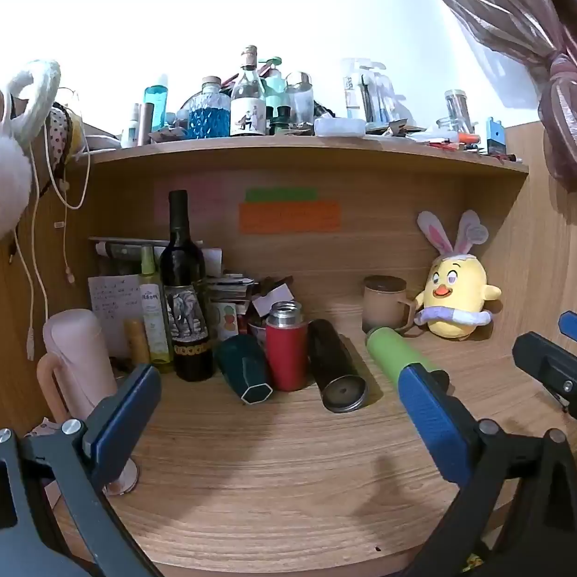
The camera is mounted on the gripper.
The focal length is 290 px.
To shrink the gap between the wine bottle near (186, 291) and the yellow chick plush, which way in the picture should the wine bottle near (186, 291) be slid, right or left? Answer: right
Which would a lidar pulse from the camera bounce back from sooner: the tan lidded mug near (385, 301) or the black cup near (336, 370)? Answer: the black cup
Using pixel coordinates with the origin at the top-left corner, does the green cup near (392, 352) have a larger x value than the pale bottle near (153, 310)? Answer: yes
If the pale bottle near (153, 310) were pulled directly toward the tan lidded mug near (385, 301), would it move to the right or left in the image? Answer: right
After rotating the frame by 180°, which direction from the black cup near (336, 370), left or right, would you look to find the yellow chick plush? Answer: left
